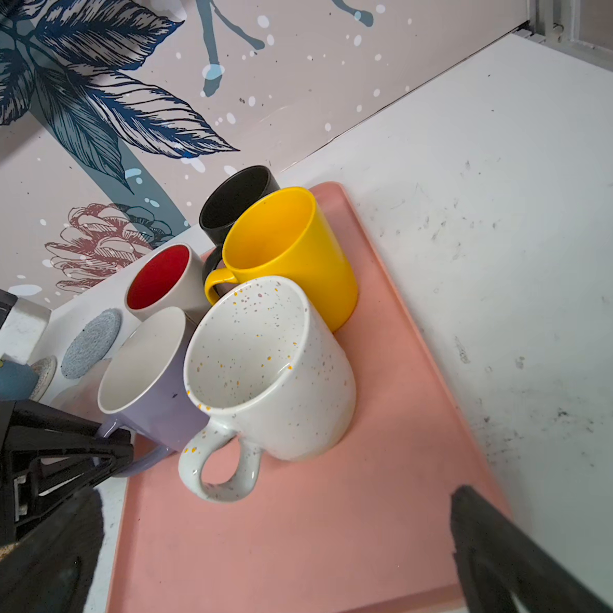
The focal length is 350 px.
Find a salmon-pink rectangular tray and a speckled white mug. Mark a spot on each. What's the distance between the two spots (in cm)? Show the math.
Salmon-pink rectangular tray: pixel (335, 543), depth ~ 20.8 cm
Speckled white mug: pixel (248, 329), depth ~ 26.1 cm
Gap across the image ~ 12.8 cm
Depth gap = 26.1 - 20.8 = 5.3 cm
Straight-line distance = sqrt(gap across the image**2 + depth gap**2) = sqrt(12.8**2 + 5.3**2) = 13.9 cm
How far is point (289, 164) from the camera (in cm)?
56.4
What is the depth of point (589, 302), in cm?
21.5
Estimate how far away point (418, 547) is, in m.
0.187
